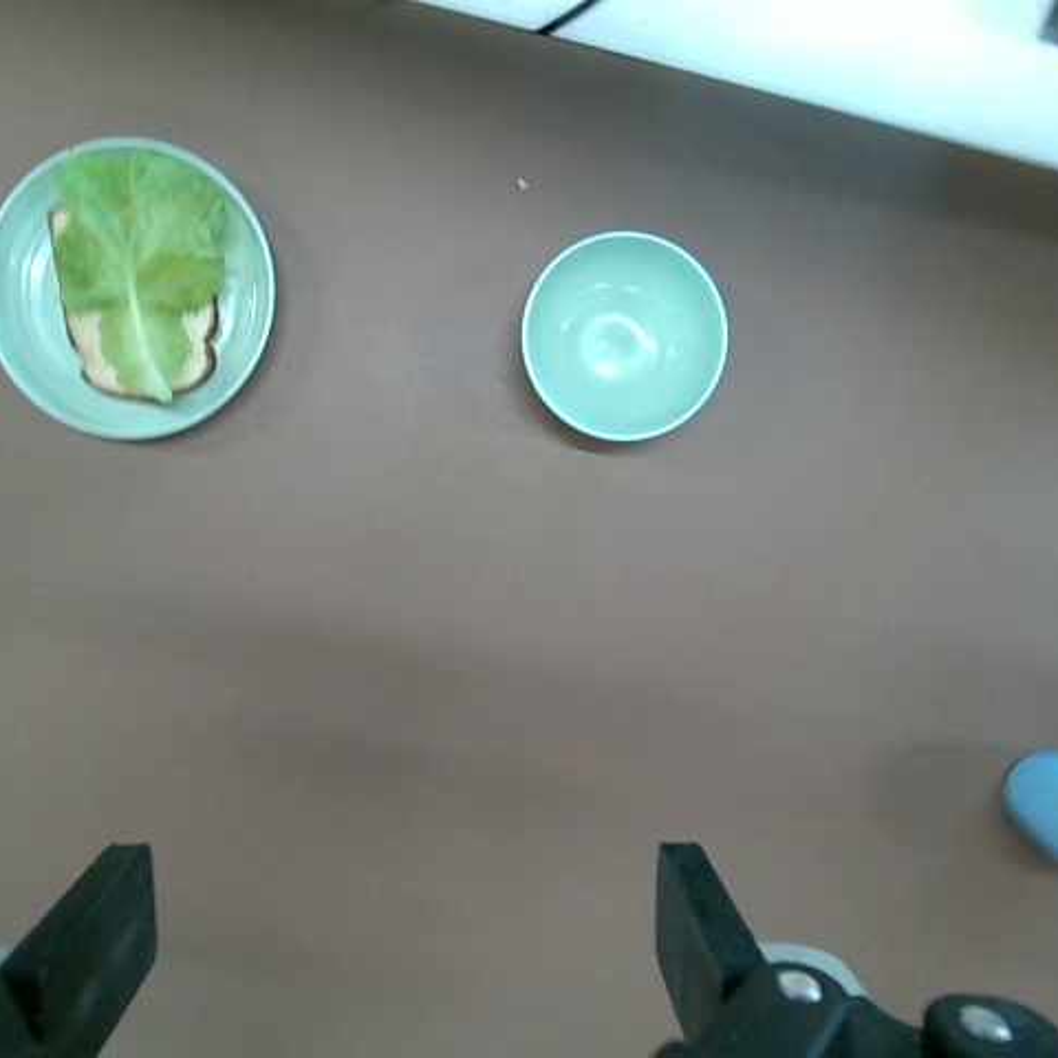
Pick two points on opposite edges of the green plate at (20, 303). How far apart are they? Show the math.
Actual span ~ 20.1 cm
Edges: (127, 137), (127, 439)
Span in pixels = 439 - 137 = 302 px
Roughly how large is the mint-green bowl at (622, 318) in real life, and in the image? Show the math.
Actual span ~ 13.6 cm
Edges: (624, 232), (624, 439)
Span in pixels = 439 - 232 = 207 px
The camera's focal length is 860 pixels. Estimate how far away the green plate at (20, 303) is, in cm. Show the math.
Depth = focal length * actual span / span in pixels = 860 * 20.1 / 302 = 57.2 cm
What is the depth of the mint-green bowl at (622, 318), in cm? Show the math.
Depth = focal length * actual span / span in pixels = 860 * 13.6 / 207 = 56.5 cm
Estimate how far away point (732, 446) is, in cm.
61.2
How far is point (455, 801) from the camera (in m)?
0.625
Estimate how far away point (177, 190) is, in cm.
56.5
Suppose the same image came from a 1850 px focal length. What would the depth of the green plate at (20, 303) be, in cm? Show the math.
Depth = focal length * actual span / span in pixels = 1850 * 20.1 / 302 = 123.1 cm
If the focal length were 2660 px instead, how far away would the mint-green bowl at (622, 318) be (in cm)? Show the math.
Depth = focal length * actual span / span in pixels = 2660 * 13.6 / 207 = 174.8 cm
